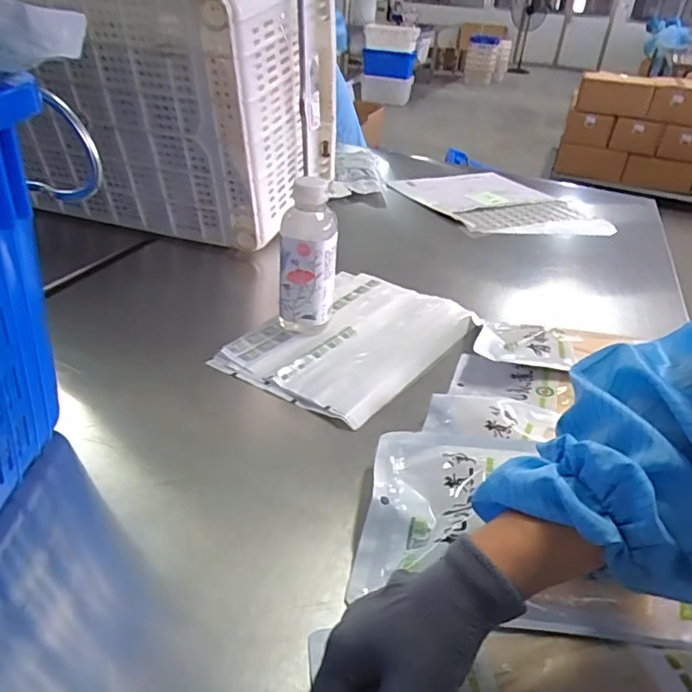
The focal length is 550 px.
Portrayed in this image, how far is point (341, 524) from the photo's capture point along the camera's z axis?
454 millimetres

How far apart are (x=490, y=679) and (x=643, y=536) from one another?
13.0cm

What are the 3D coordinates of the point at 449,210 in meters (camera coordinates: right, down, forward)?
(0.208, -0.274, 1.112)

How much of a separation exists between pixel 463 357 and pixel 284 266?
0.786 feet

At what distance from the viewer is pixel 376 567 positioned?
41.4 cm

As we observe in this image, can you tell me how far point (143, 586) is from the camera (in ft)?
2.34

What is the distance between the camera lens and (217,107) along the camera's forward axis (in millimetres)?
715

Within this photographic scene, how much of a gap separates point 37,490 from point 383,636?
0.34 metres

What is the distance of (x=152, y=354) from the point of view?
2.913 ft

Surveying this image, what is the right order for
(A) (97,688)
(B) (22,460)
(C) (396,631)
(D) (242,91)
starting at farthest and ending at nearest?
1. (D) (242,91)
2. (A) (97,688)
3. (B) (22,460)
4. (C) (396,631)

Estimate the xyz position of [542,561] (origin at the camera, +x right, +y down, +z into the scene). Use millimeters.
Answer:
(104, 114, 292)

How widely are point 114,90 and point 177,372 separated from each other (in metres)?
0.43

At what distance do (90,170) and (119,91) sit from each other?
0.39m

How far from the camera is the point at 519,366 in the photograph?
0.60 m

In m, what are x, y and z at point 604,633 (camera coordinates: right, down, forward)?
(0.166, 0.184, 0.354)

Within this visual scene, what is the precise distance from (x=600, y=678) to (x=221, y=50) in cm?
70.2

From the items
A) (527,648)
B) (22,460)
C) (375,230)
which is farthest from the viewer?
(375,230)

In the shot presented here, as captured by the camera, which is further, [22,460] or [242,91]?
[242,91]

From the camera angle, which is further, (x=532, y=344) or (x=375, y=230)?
(x=375, y=230)

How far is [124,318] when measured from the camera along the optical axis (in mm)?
837

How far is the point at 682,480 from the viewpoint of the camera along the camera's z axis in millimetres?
285

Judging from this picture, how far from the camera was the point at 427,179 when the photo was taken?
1316mm

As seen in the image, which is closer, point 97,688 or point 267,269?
point 97,688
